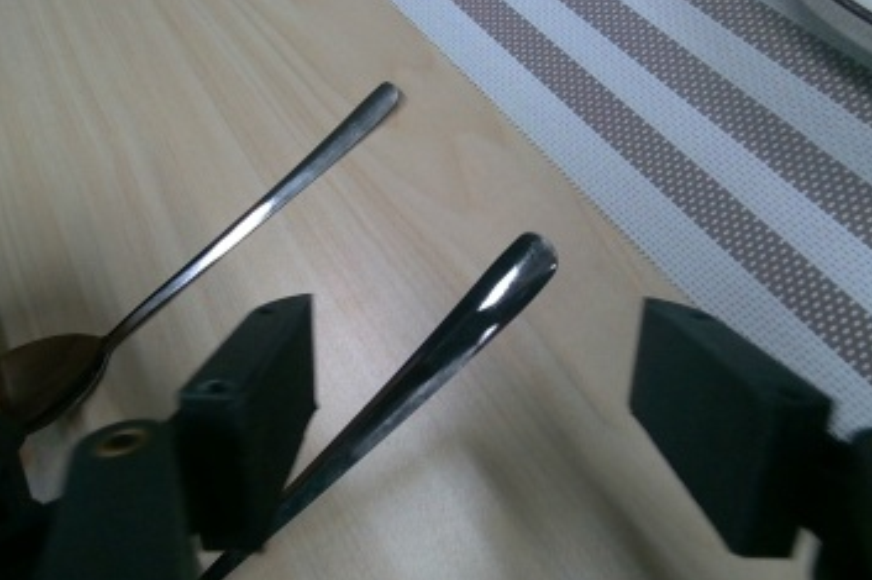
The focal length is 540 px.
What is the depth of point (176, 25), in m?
0.228
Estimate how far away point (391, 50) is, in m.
0.185
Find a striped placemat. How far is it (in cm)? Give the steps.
Pixel: (747, 149)
Opposite edges: (640, 249), (826, 44)
Span in pixels = sqrt((826 - 640)^2 + (249 - 44)^2) = 277 px
True span ≈ 7.1 cm
Depth = focal length * true span / span in pixels = 540 * 7.1 / 277 = 13.8 cm
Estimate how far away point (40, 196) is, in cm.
22.6
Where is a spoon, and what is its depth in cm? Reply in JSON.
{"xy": [38, 378], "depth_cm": 18.3}
